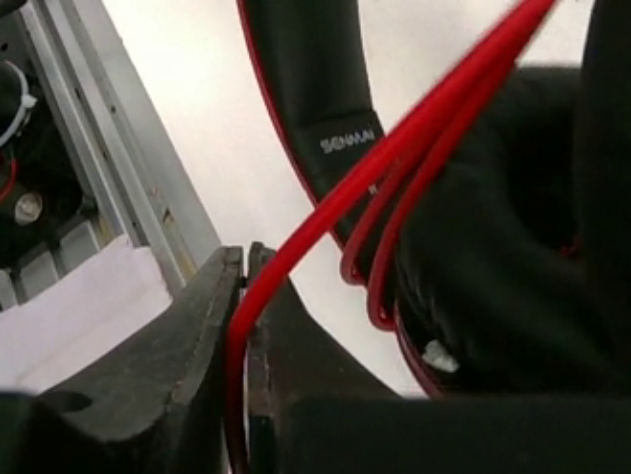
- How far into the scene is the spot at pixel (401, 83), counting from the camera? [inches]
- Its depth is about 14.2 inches.
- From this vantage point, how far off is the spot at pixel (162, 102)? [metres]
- Estimated at 0.418 metres.
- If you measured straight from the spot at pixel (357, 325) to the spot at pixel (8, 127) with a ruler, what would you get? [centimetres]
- My estimate is 24.6 centimetres.
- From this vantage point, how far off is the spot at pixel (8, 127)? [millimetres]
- Approximately 433 millimetres.
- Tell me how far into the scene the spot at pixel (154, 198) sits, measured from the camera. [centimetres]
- I'd say 40.7 centimetres.
